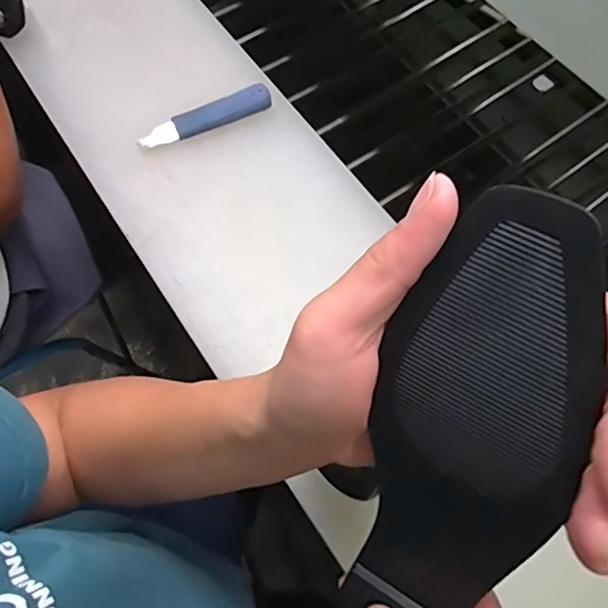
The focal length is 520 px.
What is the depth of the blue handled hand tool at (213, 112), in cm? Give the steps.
Edges: (139, 145), (270, 93)
Actual size parallel to the image plane ≈ 16.1 cm
Apparent size = √((270 − 139)² + (145 − 93)²) = 141 px
Depth = focal length × actual size / apparent size = 520 × 16.1 / 141 = 59.4 cm
